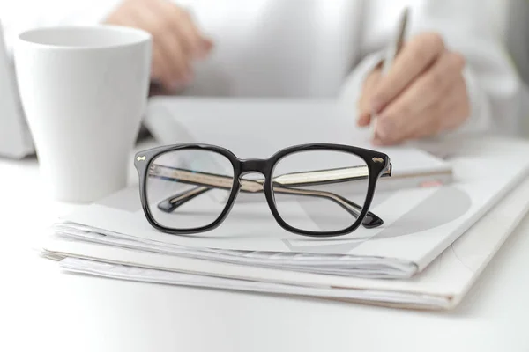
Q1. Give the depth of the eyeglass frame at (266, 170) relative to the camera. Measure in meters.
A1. 0.587m

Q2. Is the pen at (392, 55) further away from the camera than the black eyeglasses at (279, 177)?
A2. yes

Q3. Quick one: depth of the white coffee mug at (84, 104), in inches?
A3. 24.7in

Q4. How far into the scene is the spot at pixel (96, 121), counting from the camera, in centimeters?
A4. 63.7cm

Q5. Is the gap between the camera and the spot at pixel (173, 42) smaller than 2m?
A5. yes

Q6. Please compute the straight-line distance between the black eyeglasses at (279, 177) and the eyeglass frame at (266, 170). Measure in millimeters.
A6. 40mm

